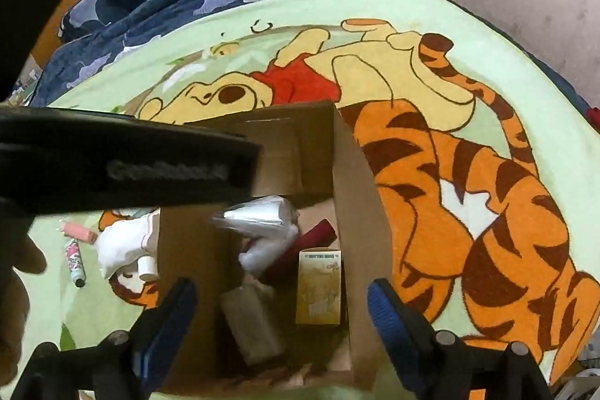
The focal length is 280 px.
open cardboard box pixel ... (x=360, y=208)
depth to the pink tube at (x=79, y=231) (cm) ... 40.4
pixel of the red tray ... red tray not visible
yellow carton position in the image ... (x=319, y=286)
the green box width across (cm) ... not in view
